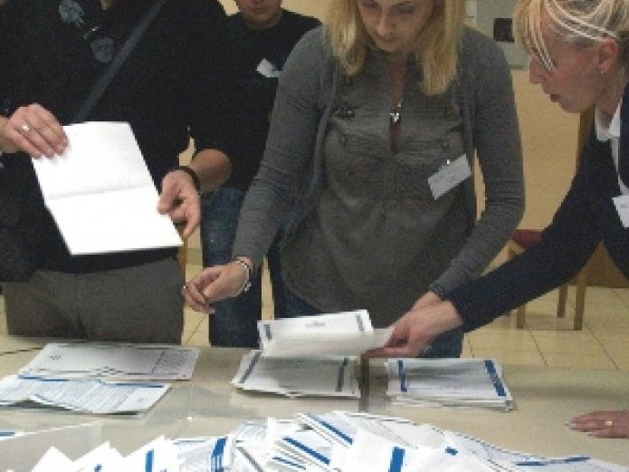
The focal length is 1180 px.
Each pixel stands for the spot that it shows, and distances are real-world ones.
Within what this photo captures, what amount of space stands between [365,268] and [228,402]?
1.92 feet

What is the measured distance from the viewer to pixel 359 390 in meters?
2.18

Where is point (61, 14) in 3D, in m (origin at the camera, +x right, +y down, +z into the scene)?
(-0.49, -0.43, 2.34)

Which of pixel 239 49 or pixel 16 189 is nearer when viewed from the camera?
pixel 16 189

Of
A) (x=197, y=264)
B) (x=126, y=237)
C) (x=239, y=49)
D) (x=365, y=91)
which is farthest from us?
(x=197, y=264)

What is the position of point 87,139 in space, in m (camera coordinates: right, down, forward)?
(-0.42, -0.18, 2.22)

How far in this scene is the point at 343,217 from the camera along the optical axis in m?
2.52

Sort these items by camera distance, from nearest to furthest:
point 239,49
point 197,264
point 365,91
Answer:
1. point 365,91
2. point 239,49
3. point 197,264

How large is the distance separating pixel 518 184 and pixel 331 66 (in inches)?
18.1

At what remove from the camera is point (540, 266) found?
2293mm

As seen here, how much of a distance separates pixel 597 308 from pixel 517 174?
421cm

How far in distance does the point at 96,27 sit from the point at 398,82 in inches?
24.4

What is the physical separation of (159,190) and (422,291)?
61 cm

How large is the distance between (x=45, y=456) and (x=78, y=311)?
3.42 ft

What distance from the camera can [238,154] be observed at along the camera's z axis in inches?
102

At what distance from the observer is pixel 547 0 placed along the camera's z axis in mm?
2048

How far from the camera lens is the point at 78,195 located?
2138 millimetres

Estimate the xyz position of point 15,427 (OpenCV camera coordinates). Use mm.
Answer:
(-472, 304, 1880)

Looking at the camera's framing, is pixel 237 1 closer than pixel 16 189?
No

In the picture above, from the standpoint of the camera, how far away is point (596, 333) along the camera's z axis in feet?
19.4

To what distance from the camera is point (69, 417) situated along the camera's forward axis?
1913 millimetres

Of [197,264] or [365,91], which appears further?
[197,264]

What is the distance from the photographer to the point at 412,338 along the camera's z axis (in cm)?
221
